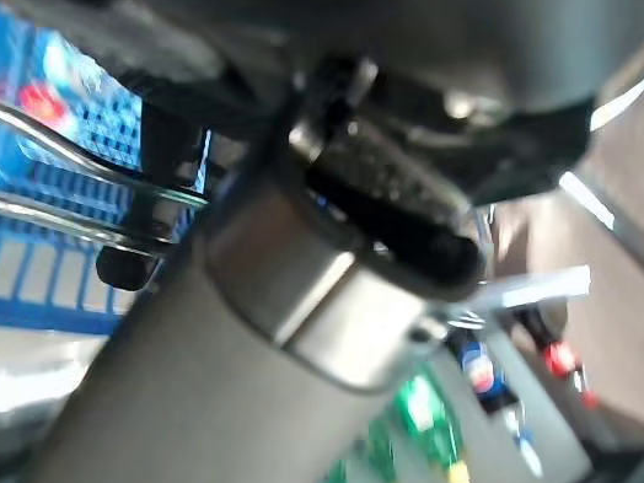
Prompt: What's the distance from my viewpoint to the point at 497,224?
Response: ~1.353 metres

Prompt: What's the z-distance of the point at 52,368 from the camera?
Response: ~0.323 metres

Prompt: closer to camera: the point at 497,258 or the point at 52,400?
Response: the point at 52,400

